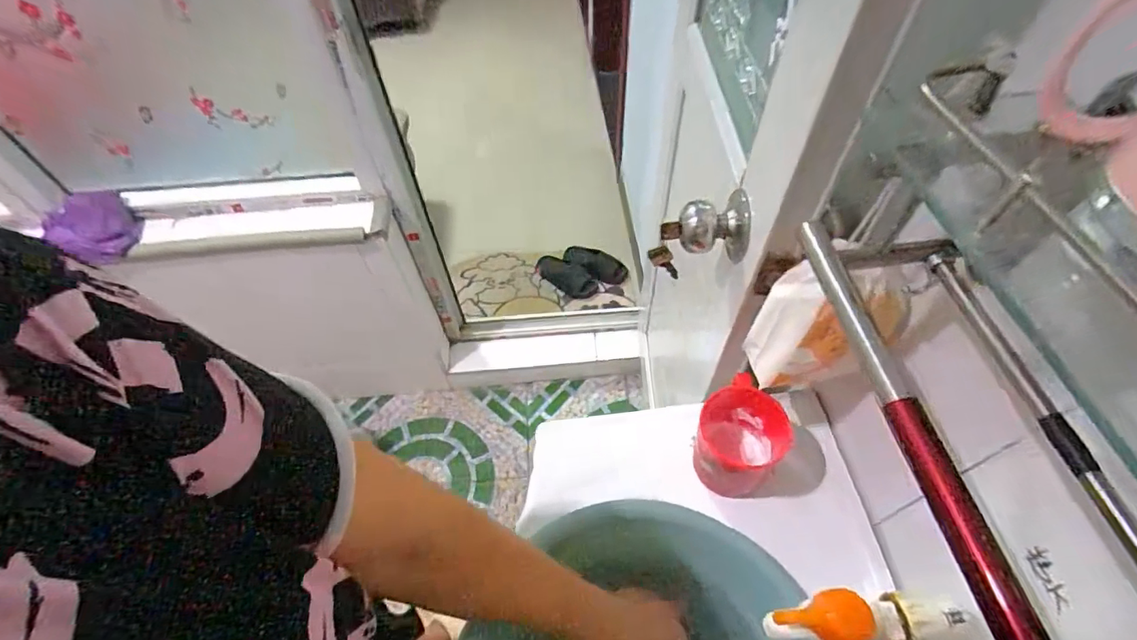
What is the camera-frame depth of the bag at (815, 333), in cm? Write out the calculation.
Opposite edges: (753, 322), (907, 322)
Real size across the line of sight ≈ 13.8 cm
Size in pixels = 907 - 753 = 154 px
Focal length ≈ 490 px
Depth = focal length × real size / size in pixels = 490 × 13.8 / 154 = 43.9 cm
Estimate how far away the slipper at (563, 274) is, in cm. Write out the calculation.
Opposite edges: (541, 257), (593, 296)
Real size across the line of sight ≈ 24.4 cm
Size in pixels = √((593 - 541)² + (296 - 257)²) = 65 px
Depth = focal length × real size / size in pixels = 490 × 24.4 / 65 = 183.9 cm
